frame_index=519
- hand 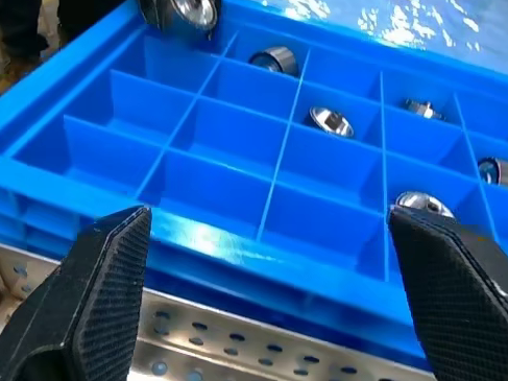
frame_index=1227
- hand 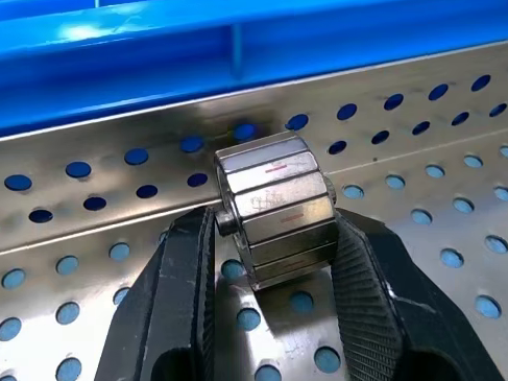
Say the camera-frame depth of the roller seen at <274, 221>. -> approx. 8.6 cm
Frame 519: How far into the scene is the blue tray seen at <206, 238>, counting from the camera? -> approx. 13.9 cm
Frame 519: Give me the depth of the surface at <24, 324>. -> approx. 5.9 cm
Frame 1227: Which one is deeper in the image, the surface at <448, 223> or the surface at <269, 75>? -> the surface at <448, 223>
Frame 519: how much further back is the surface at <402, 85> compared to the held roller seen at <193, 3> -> approx. 6.4 cm
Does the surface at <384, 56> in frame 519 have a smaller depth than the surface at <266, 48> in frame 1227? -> no
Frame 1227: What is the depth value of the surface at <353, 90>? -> approx. 10.9 cm
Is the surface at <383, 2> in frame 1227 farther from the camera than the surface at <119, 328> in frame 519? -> yes
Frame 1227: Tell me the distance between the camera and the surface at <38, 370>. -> approx. 9.5 cm
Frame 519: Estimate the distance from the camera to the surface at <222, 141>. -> approx. 24.1 cm
